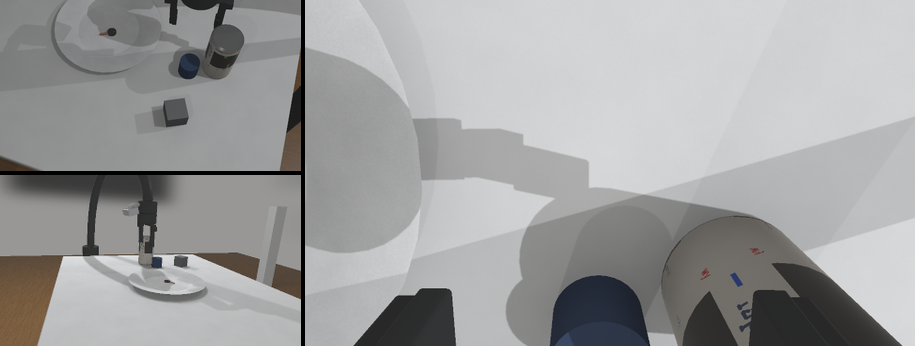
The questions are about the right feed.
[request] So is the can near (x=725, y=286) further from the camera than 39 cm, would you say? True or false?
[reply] False
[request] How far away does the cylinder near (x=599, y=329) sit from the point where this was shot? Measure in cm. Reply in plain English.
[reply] The range from the camera to the cylinder near (x=599, y=329) is 19.3 cm.
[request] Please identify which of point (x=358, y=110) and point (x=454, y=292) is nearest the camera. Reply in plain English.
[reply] Of point (x=358, y=110) and point (x=454, y=292), nearest the camera position is point (x=358, y=110).
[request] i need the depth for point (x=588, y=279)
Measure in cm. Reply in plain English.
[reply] Point (x=588, y=279) sits 22.7 cm from the camera.
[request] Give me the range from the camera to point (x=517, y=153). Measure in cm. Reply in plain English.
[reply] Point (x=517, y=153) sits 21.3 cm from the camera.
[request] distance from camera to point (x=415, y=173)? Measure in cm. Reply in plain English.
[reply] Seen from the camera, point (x=415, y=173) lies at a depth of 19.6 cm.
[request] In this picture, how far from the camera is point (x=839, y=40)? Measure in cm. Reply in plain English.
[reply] The picture puts point (x=839, y=40) at a depth of 20.9 cm.
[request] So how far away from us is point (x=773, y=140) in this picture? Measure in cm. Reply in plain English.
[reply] Point (x=773, y=140) sits 21.9 cm from the camera.
